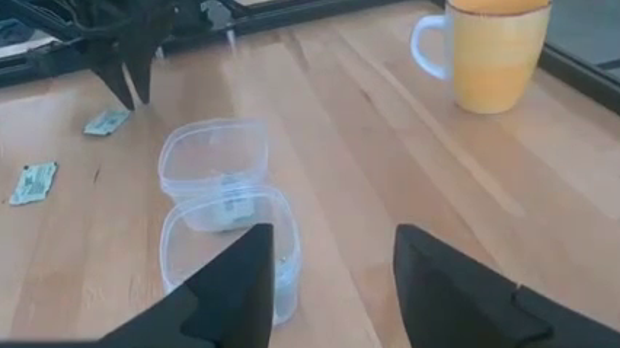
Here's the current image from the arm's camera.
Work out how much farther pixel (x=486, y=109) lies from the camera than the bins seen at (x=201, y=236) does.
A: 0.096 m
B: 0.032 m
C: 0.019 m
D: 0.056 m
A
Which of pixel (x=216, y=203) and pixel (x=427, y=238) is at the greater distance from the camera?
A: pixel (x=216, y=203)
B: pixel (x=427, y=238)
A
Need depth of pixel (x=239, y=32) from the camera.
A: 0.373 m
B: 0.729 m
B
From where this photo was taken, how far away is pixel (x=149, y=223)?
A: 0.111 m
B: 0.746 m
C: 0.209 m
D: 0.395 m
D
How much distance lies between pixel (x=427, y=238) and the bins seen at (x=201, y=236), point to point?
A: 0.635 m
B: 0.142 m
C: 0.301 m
C
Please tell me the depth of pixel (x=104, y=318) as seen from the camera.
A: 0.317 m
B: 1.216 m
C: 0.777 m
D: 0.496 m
A
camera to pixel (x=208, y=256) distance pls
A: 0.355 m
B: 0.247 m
A
